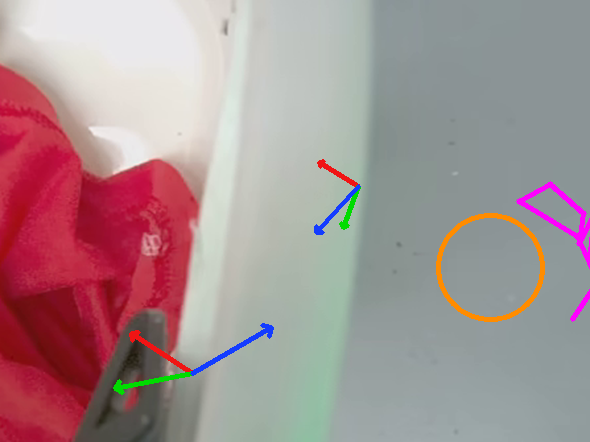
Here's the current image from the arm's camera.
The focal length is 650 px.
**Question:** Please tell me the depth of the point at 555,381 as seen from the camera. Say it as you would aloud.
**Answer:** twenty-six centimetres

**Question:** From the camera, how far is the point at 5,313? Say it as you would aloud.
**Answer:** eighteen centimetres

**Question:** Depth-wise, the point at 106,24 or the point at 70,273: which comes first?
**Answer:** the point at 70,273

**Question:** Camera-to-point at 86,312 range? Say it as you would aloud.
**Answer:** twenty centimetres

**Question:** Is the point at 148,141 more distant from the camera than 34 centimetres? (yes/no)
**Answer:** no

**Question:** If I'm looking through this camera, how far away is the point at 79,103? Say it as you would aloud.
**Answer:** twenty-three centimetres

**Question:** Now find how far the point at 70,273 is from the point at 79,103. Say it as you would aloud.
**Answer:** seven centimetres

